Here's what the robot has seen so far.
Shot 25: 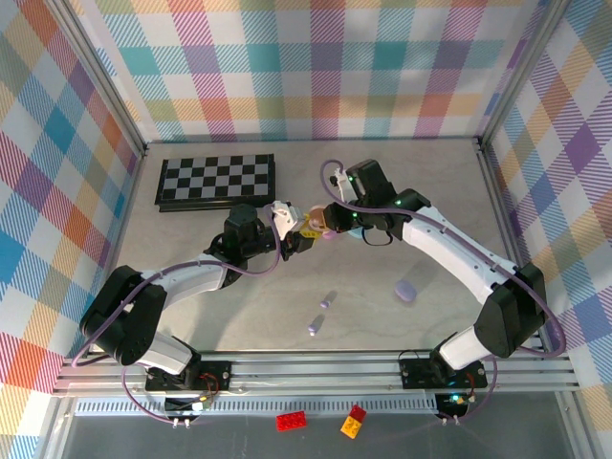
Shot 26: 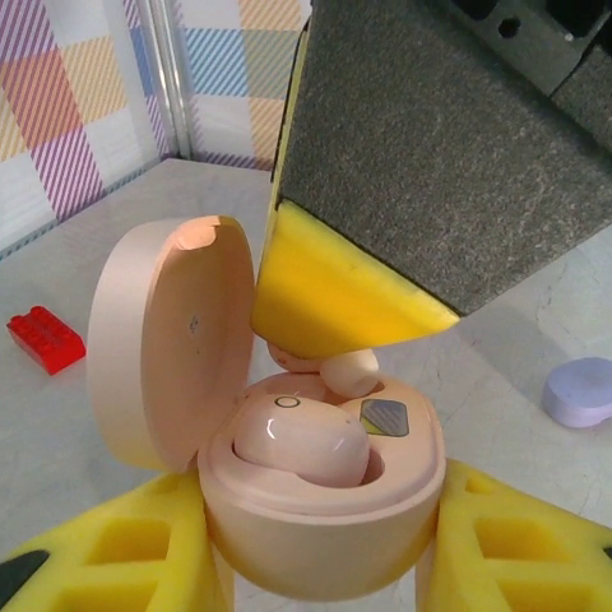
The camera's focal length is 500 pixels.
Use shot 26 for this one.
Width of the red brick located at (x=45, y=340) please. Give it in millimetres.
34mm
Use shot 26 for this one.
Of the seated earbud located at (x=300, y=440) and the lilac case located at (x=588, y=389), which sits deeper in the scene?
the lilac case
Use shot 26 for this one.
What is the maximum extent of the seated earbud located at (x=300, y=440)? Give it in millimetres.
22mm
